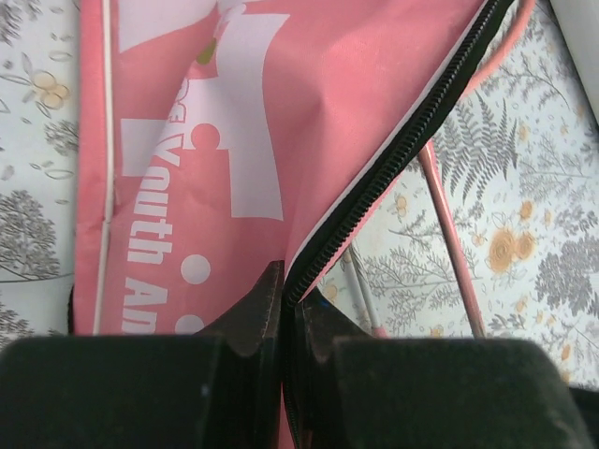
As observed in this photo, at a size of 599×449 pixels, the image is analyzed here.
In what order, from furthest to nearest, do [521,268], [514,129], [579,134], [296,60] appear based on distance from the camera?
[579,134] > [521,268] > [514,129] > [296,60]

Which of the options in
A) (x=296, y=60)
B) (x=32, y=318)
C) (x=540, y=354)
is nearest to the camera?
(x=540, y=354)

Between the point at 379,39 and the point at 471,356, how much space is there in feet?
0.407

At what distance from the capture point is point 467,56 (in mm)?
106

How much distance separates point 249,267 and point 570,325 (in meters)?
0.490

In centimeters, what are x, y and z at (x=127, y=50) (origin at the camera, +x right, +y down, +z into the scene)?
(-8.5, -9.2, 18.7)

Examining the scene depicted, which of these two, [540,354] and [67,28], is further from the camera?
[67,28]

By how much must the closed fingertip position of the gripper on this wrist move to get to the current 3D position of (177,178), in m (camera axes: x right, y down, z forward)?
(-0.052, -0.041, 0.022)

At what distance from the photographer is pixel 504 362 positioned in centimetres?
3.3

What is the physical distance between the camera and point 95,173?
18.5 cm

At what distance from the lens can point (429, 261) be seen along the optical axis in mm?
322

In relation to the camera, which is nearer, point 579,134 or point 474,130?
point 474,130

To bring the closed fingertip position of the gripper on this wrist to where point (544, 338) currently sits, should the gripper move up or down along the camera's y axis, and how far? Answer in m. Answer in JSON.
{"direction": "down", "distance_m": 0.114}

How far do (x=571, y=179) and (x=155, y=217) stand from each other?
0.468m

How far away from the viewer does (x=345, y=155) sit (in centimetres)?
11.8

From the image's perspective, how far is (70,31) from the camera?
0.179 m

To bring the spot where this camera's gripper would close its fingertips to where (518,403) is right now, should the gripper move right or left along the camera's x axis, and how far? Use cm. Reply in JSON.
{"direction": "right", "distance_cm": 2.0}

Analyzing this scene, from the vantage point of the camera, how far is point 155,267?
0.174 metres

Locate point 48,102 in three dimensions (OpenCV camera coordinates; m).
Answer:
(-0.120, -0.062, 0.178)

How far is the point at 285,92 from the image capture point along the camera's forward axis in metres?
0.141

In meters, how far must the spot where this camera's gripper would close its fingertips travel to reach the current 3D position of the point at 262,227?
0.026

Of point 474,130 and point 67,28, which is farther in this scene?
point 474,130

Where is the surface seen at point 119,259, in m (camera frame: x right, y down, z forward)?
(-0.085, 0.015, 0.179)

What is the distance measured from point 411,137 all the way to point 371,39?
0.047 metres

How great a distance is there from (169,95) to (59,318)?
13.1 centimetres

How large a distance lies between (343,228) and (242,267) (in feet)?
0.242

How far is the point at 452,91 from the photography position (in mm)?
106
